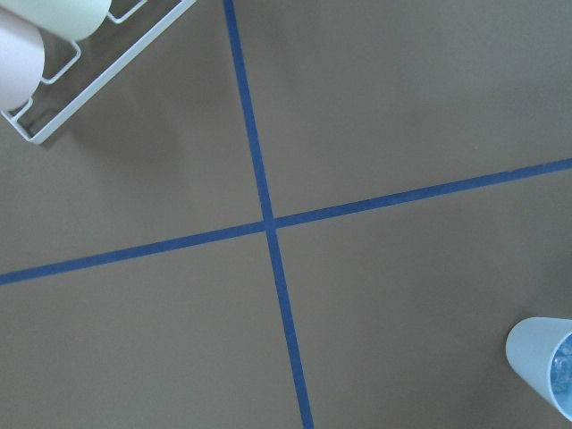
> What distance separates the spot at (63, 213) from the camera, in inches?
approx. 15.6in
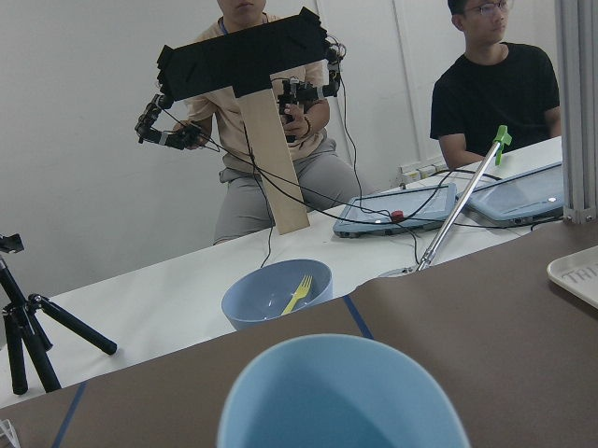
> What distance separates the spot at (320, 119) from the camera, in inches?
approx. 61.8in
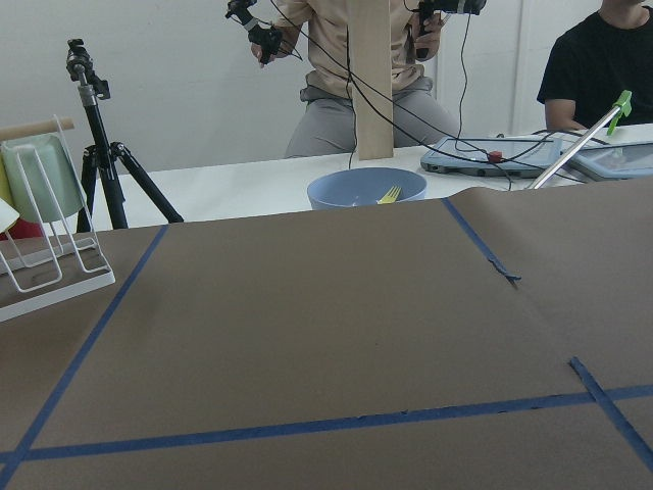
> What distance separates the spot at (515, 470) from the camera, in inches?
approx. 11.0in
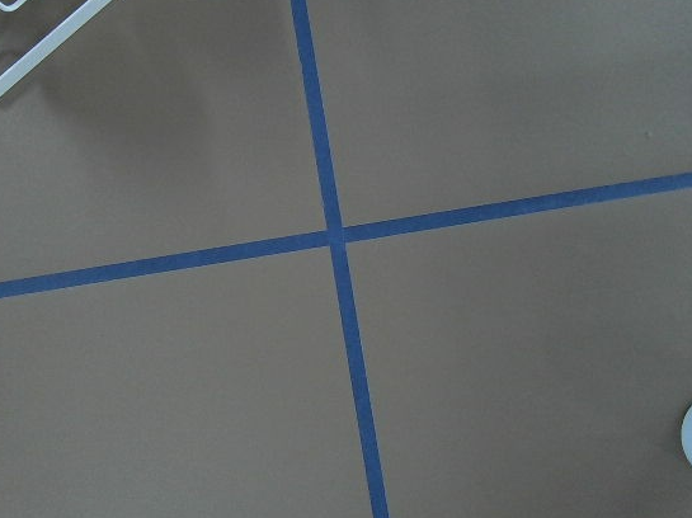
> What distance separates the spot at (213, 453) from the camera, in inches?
approx. 14.4in
